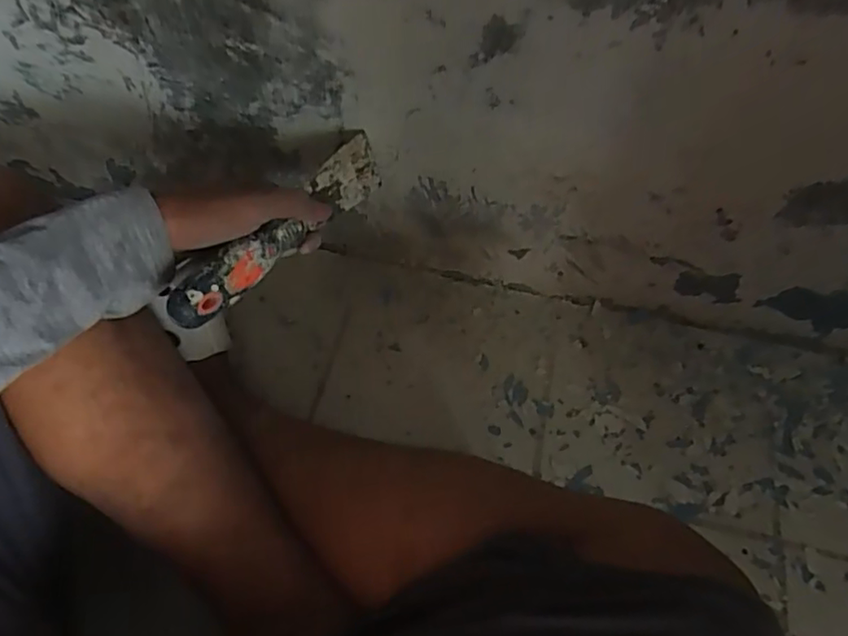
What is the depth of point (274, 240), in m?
0.423
